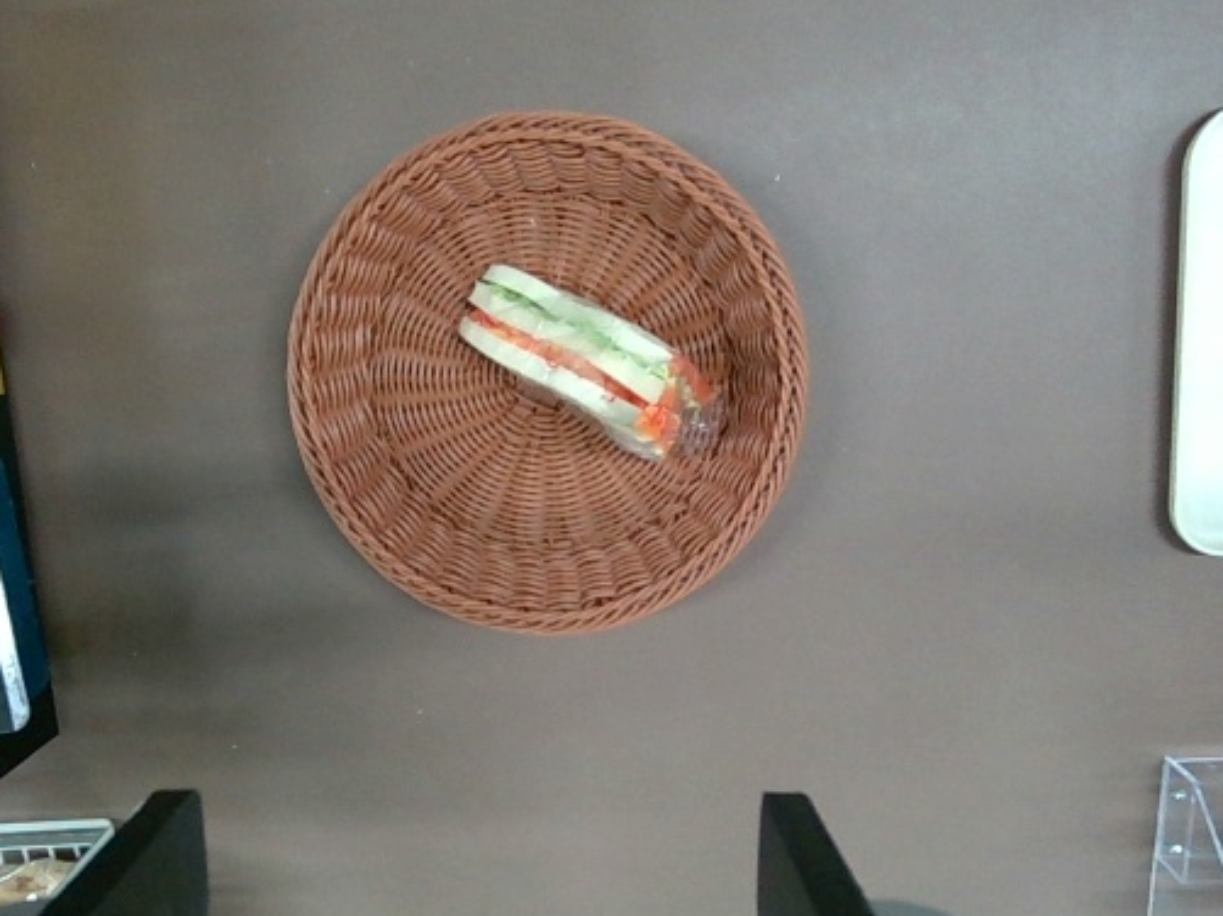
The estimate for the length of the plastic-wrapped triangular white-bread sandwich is 165 mm.
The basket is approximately 292 mm in width.
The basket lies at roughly 593 mm from the camera.
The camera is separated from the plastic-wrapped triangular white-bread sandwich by 501 mm.
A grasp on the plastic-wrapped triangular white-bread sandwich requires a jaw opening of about 49 mm.
